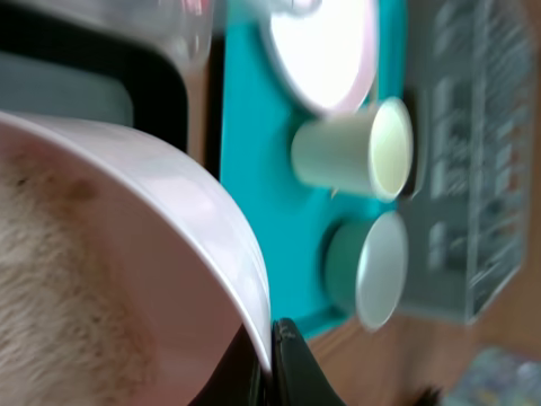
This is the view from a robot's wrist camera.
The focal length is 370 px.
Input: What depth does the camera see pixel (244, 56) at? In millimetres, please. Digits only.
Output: 286
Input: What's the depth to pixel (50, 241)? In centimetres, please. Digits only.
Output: 10.7
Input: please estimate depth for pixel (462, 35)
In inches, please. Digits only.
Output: 18.4
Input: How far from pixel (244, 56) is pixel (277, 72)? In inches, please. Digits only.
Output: 1.4
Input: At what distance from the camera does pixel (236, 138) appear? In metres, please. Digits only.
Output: 0.282
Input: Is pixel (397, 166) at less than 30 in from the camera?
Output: Yes.
